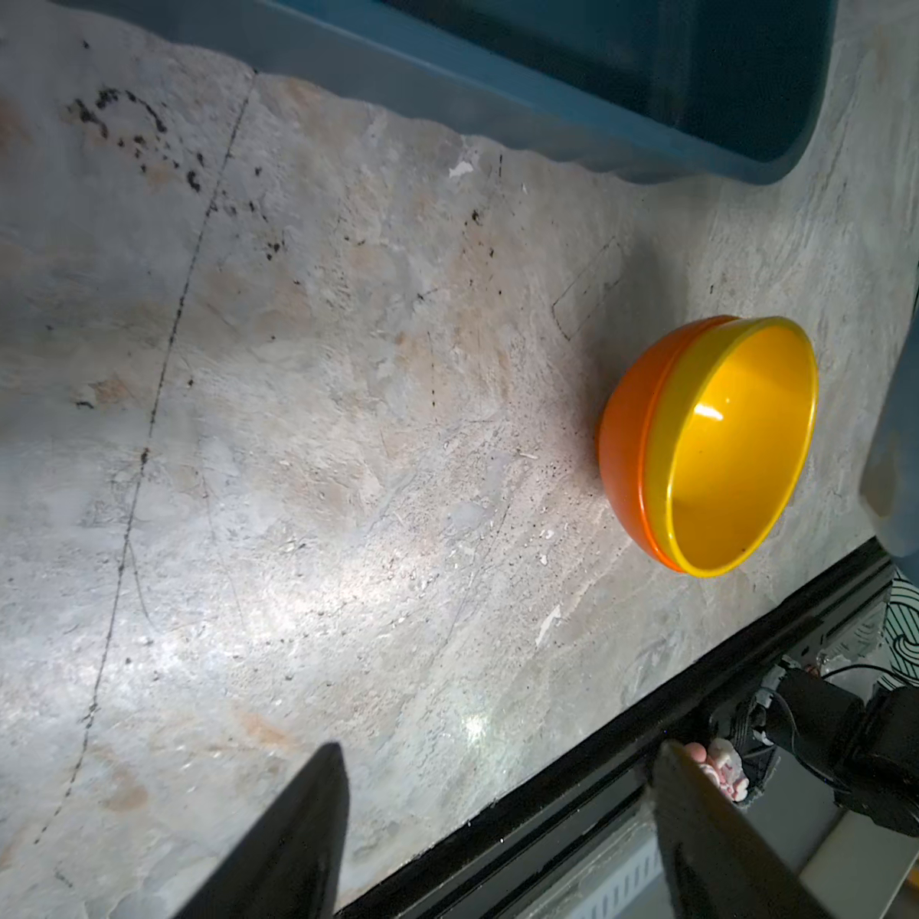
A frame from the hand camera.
If a spotlight crossed the photo starting at the left edge, would it light the orange bowl seen at (626, 423) before or after lighting the centre?
A) after
B) before
-> A)
Does the left half of the photo contain less or more of the thin dark hairline crack seen at (125, 553) than the right half?
A) less
B) more
-> B)
Suppose a toy car drives from the orange bowl seen at (626, 423) straight to the photo's left side. Does it have to cross the middle of the photo?
A) yes
B) no
-> A)
